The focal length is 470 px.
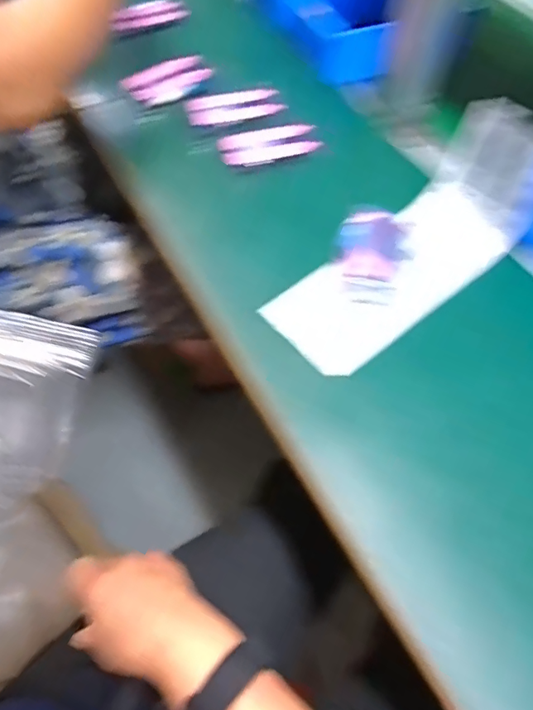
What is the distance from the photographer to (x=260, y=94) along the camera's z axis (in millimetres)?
552

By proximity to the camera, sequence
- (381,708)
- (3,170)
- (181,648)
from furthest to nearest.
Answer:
(3,170)
(381,708)
(181,648)

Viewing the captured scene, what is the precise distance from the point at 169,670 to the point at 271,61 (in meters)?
0.717

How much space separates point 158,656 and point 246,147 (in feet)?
1.560

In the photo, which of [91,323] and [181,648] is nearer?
[181,648]

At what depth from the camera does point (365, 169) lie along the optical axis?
633mm

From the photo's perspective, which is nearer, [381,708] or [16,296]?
[381,708]

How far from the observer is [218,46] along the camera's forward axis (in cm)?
67.0

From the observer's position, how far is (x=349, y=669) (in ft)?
1.536

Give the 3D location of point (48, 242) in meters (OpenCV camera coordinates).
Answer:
(-0.300, -0.155, 0.647)

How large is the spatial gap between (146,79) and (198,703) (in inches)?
24.04

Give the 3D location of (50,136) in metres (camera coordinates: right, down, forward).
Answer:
(-0.344, -0.349, 0.749)

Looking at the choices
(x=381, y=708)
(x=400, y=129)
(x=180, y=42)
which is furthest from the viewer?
(x=180, y=42)

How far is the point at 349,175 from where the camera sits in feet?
2.071

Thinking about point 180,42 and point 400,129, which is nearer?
point 400,129

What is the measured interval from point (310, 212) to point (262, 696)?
54.7 cm

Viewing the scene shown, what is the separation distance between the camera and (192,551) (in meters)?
0.514

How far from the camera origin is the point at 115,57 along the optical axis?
0.614 m

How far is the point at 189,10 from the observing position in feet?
2.131

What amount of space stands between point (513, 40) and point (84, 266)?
68.6cm

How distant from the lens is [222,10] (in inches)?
26.25

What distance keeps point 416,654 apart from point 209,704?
0.139m

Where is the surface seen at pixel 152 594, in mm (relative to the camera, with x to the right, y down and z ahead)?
(-87, 183, 359)
